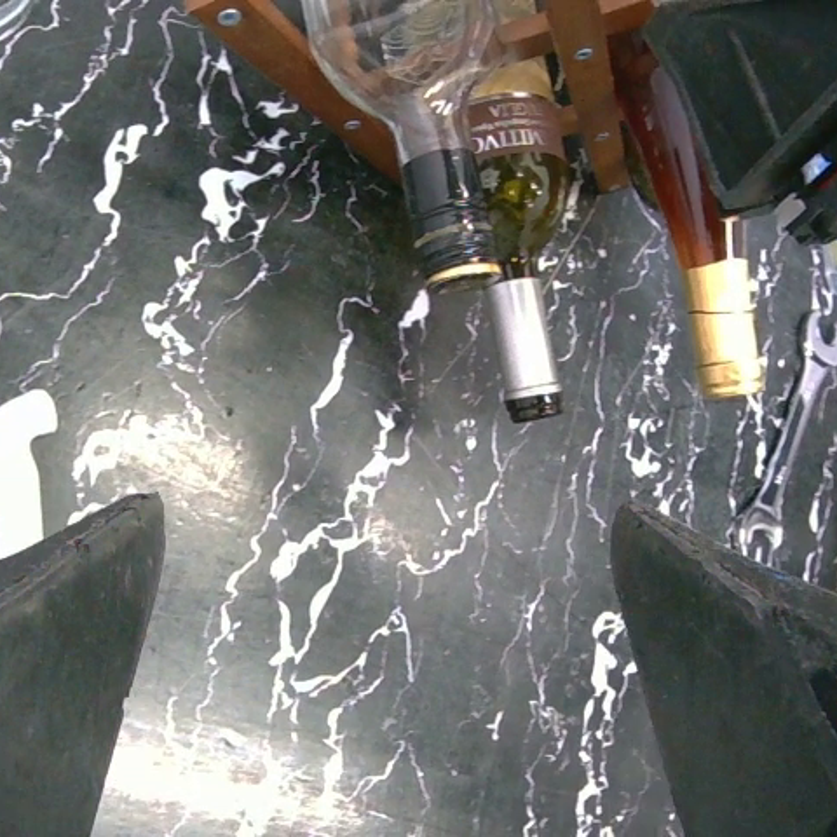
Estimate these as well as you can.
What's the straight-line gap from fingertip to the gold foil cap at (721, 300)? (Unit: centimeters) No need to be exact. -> The gap from the gripper tips to the gold foil cap at (721, 300) is around 26 cm.
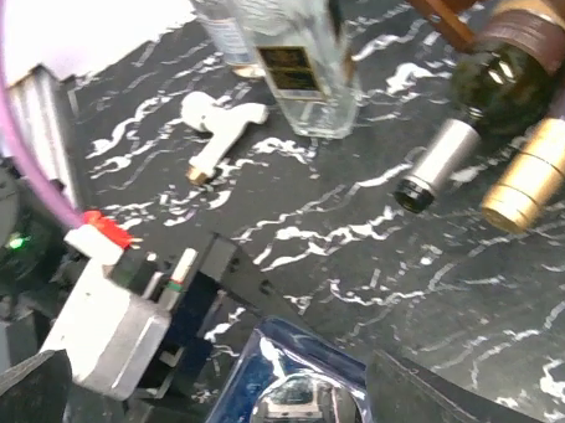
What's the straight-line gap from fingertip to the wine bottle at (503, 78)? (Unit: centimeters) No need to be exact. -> The gap from the gripper tips to the wine bottle at (503, 78) is around 35 cm.
